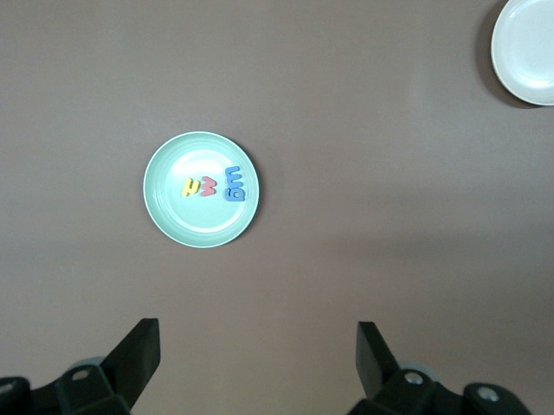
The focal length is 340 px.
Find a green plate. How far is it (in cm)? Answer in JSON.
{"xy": [199, 229], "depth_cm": 60.1}
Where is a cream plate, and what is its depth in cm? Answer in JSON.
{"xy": [529, 52], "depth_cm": 54.5}
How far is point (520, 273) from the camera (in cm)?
60.4
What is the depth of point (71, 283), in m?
0.631
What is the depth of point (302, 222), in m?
0.602
